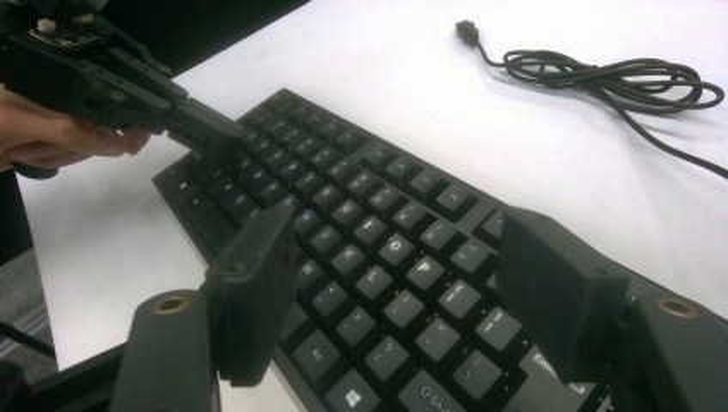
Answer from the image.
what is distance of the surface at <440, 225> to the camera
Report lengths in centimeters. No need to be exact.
18
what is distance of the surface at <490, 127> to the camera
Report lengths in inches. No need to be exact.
10
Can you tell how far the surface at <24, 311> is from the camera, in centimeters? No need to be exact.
110
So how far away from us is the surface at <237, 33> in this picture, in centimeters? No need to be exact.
50
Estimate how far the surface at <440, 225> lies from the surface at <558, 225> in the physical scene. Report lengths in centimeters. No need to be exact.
9
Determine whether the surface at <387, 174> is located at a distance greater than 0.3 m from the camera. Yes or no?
no
